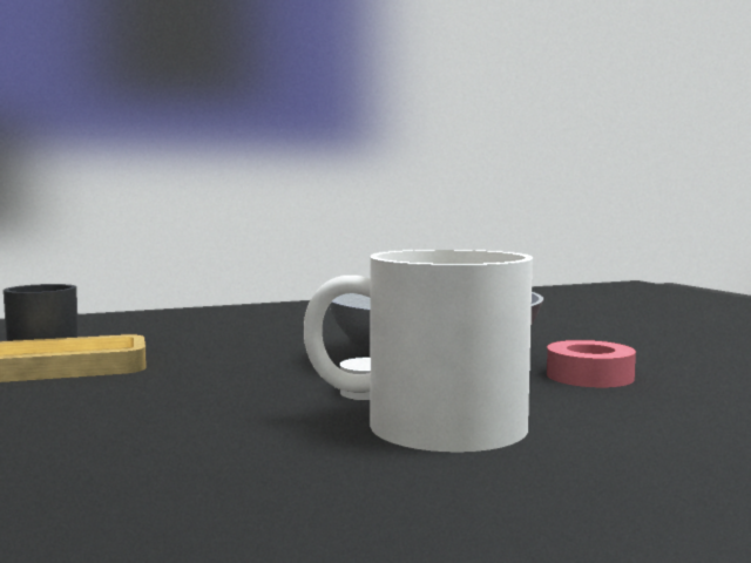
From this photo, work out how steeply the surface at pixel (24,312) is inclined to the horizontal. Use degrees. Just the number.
89
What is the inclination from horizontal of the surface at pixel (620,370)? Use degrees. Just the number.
90
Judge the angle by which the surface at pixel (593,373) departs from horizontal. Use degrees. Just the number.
90
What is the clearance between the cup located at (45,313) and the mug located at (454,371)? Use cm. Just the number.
26.1
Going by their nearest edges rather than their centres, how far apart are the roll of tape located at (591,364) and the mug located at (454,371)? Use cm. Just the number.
8.0
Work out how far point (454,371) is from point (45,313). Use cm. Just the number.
35.6
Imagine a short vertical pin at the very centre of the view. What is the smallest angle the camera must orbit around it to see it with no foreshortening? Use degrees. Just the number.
7
